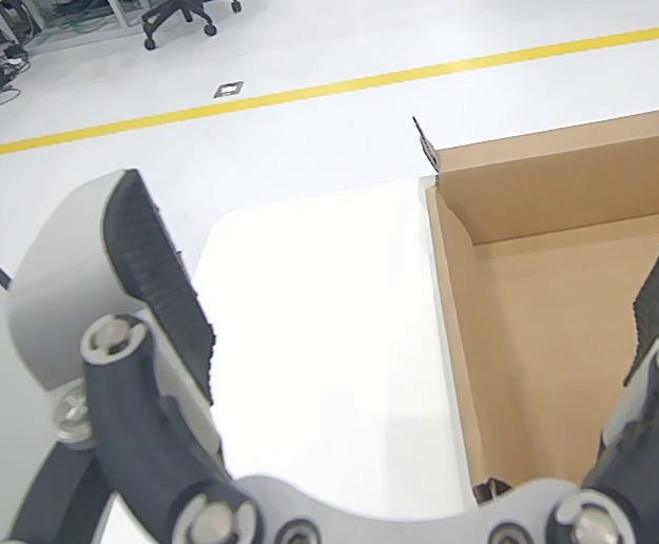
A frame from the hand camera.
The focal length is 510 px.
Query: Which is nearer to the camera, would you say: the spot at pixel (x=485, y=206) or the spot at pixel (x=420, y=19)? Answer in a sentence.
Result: The spot at pixel (x=485, y=206) is closer to the camera.
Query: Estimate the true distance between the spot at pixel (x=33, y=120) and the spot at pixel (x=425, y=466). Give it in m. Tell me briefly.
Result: 2.89 m or so.
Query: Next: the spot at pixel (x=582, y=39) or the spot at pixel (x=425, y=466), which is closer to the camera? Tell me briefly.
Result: Going with the spot at pixel (x=425, y=466).
